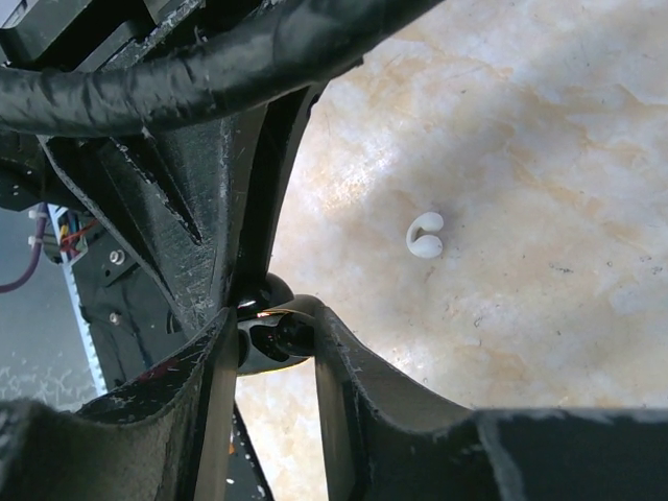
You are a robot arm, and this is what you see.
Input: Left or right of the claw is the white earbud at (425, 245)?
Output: right
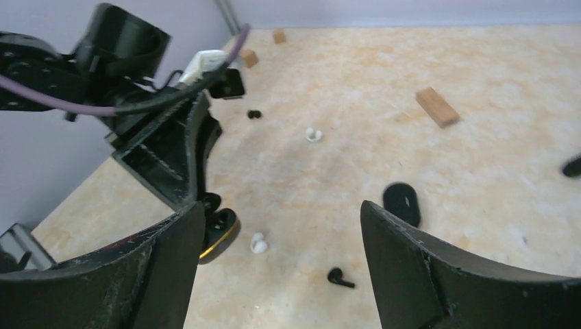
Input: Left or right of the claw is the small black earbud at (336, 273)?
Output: right
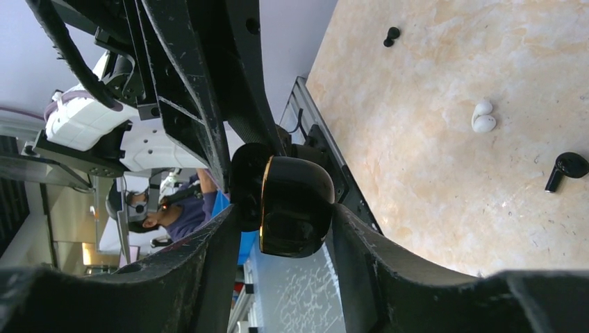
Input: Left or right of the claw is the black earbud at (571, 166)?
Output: right
